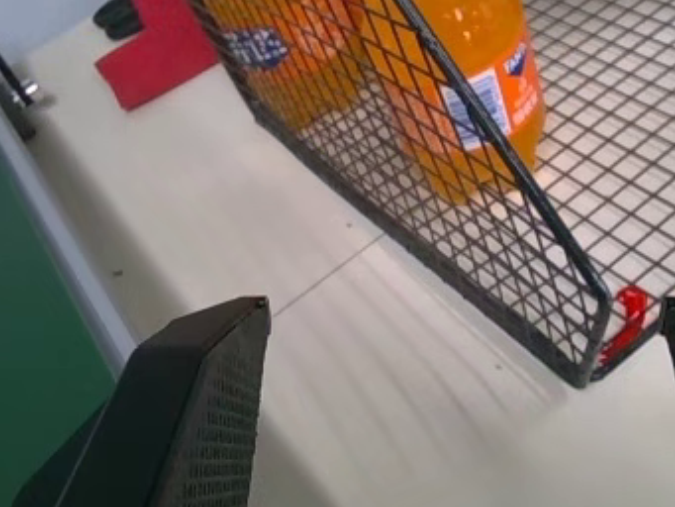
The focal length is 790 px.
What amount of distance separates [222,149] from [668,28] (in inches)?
9.10

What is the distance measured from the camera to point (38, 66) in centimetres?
57.6

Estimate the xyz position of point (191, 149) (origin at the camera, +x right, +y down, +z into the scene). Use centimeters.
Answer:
(-7.9, -5.6, 43.6)

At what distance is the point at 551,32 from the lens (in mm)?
387

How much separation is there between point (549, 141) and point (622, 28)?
3.26 inches

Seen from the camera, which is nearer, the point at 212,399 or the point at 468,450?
the point at 212,399

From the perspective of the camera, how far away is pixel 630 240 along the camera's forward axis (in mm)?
285

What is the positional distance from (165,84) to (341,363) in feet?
0.861

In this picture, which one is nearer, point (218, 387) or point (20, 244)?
point (218, 387)

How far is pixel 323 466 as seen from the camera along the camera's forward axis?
0.270 m

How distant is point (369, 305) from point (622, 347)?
3.94 inches

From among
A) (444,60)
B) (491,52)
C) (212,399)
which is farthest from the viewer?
(491,52)

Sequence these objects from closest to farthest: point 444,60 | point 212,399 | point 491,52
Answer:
point 212,399 → point 444,60 → point 491,52

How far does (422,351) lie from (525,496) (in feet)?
0.227

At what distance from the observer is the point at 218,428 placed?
0.263 ft

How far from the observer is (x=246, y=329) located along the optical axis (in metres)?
0.095

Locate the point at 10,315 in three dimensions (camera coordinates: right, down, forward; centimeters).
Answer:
(-10.7, 2.1, 26.6)

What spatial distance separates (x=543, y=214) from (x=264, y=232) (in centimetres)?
19.5

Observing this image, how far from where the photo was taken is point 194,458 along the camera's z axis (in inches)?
2.83

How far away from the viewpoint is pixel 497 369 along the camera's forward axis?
0.270 m

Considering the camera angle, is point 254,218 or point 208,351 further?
point 254,218

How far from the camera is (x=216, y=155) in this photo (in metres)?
0.422

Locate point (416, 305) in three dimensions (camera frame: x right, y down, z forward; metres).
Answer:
(0.031, 0.021, 0.303)
